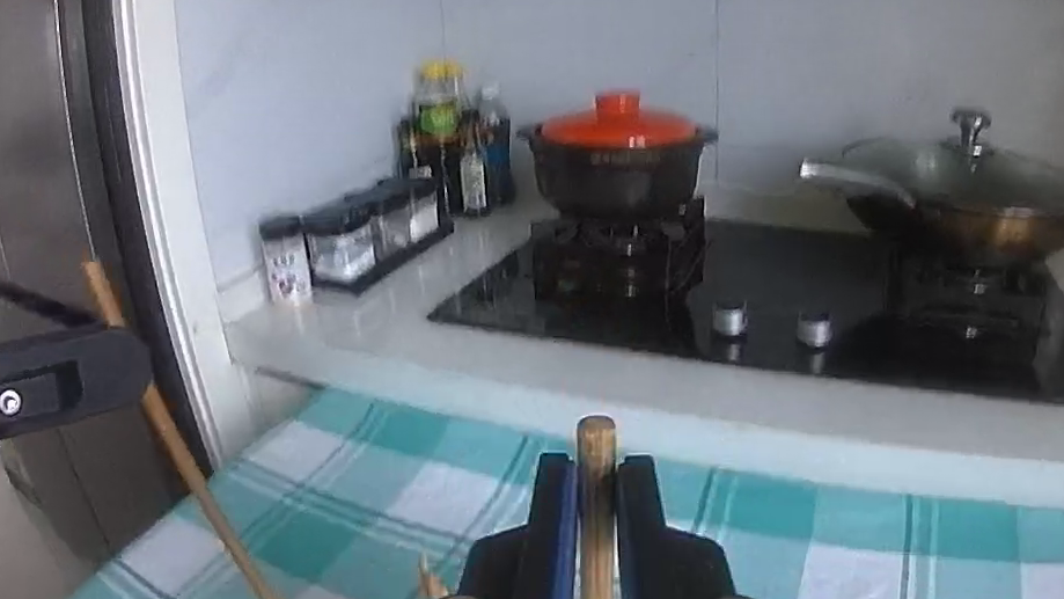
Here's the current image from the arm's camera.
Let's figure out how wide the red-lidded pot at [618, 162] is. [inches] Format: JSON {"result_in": 8.0}
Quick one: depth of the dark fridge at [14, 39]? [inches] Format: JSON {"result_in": 28.4}
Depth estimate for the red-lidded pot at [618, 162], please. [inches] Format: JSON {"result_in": 31.6}
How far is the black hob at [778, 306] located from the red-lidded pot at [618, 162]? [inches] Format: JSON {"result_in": 9.6}
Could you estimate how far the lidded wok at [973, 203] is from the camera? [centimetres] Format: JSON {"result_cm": 61.7}
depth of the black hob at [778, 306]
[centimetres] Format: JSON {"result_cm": 78.4}
